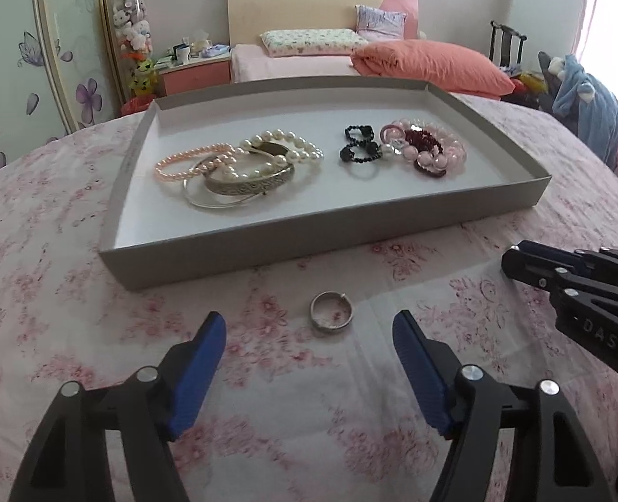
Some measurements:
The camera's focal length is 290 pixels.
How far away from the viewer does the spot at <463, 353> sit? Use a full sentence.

In camera coordinates, the spot at <463, 353> has a depth of 0.13m.

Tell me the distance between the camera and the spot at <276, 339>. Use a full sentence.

The photo places the spot at <276, 339> at a depth of 0.13m.

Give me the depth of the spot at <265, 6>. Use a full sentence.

The photo places the spot at <265, 6> at a depth of 1.44m.

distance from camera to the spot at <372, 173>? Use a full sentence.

Looking through the camera, the spot at <372, 173> is about 0.21m away.

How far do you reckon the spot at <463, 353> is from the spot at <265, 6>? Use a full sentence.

A string stretched from the spot at <463, 353> to the spot at <265, 6> would measure 2.19m.

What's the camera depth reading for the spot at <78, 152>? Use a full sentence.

The camera's distance to the spot at <78, 152> comes out to 0.25m.

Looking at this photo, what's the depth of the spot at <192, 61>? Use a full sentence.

In this image, the depth of the spot at <192, 61> is roughly 1.43m.

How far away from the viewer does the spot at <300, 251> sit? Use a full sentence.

The spot at <300, 251> has a depth from the camera of 0.15m.

